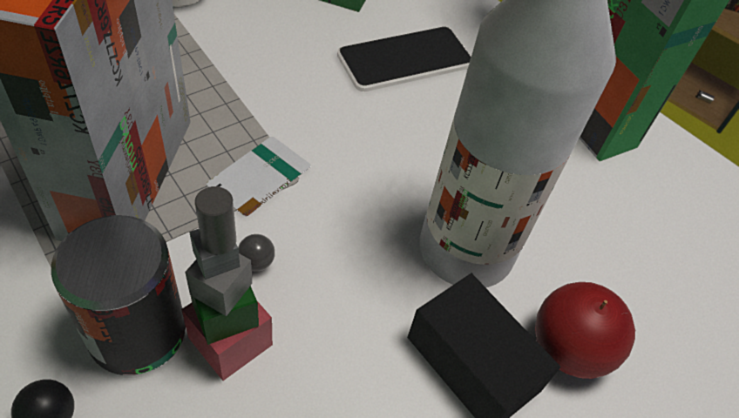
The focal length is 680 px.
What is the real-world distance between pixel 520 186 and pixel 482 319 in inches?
4.28

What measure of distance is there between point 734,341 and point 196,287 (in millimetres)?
453

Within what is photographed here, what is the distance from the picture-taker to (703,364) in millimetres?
568

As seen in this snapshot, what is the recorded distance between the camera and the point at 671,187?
685mm

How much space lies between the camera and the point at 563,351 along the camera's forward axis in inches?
20.10

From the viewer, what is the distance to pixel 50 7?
396mm

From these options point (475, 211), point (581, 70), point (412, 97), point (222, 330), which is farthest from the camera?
point (412, 97)

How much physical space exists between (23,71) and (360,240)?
0.301m

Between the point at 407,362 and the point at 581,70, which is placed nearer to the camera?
the point at 581,70

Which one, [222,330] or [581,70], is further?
[222,330]

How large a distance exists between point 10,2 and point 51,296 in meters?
0.246

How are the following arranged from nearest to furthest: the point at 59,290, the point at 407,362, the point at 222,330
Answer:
the point at 59,290, the point at 222,330, the point at 407,362

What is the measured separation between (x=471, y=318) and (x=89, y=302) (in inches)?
10.58

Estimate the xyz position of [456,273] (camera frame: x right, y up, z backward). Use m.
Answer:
(0.073, -0.054, -0.575)

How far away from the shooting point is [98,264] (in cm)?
44.2

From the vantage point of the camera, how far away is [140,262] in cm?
44.6

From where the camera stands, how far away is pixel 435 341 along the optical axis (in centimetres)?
51.5

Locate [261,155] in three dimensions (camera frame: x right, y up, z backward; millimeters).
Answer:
(-103, 51, -652)

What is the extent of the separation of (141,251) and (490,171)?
0.242 m

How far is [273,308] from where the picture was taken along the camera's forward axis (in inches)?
21.98

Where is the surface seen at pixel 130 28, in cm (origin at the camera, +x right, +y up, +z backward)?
(-17.1, 12.9, -48.5)

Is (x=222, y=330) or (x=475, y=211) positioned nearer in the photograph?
(x=222, y=330)

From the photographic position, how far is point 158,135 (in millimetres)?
585
